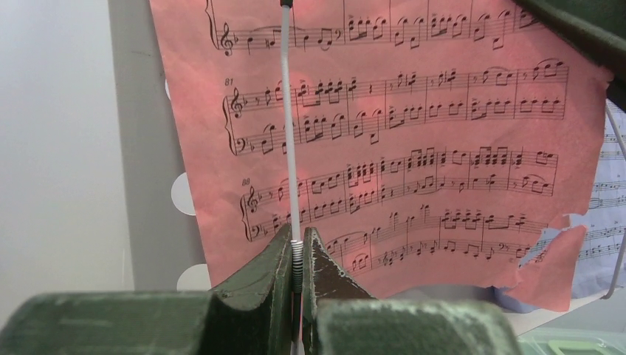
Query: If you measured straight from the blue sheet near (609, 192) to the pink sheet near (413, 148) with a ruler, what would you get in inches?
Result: 8.3 inches
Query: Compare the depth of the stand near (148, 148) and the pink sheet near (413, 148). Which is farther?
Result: the pink sheet
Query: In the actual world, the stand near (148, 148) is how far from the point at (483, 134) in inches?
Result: 7.1 inches
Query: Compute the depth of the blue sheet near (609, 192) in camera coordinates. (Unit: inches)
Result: 10.5 inches
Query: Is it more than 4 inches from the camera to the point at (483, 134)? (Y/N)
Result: Y
